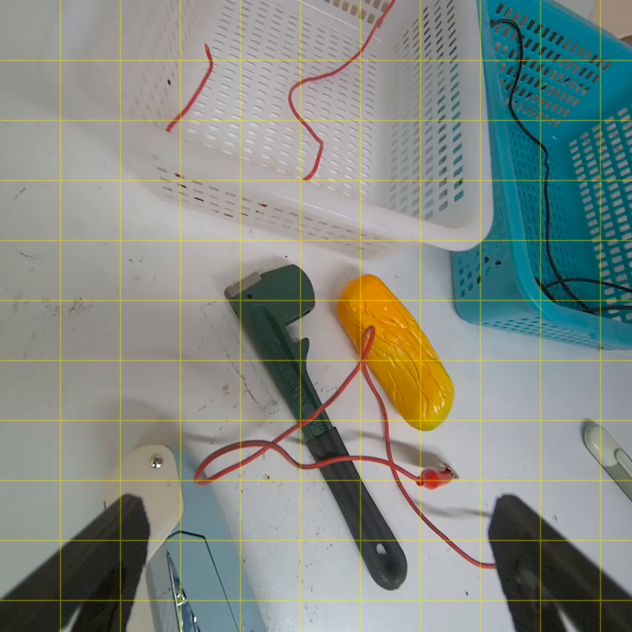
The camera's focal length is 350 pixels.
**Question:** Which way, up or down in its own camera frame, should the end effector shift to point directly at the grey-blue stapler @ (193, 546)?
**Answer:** Down.

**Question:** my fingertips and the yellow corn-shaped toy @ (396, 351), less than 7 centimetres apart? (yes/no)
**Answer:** No.

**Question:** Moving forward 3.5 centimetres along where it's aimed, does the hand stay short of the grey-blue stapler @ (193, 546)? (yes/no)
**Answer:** Yes.

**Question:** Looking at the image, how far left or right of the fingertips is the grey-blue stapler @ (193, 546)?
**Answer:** 6.5 centimetres left.

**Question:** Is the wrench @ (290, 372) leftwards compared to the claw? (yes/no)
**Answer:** Yes.

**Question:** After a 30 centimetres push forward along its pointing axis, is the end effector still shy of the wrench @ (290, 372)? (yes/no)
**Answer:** No.

